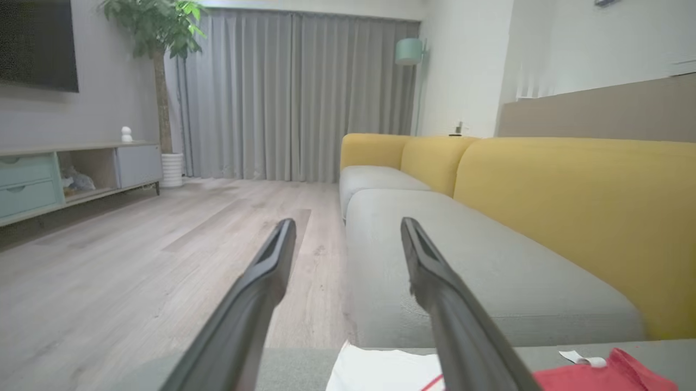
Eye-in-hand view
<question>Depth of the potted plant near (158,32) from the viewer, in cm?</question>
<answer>about 237 cm</answer>
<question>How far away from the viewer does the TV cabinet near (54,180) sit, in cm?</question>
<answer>about 144 cm</answer>
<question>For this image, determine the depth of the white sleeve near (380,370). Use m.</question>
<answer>about 0.32 m</answer>
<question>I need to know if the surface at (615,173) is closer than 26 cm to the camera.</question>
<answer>no</answer>
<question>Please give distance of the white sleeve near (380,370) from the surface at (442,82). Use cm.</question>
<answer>about 277 cm</answer>
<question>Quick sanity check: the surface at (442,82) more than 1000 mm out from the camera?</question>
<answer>yes</answer>
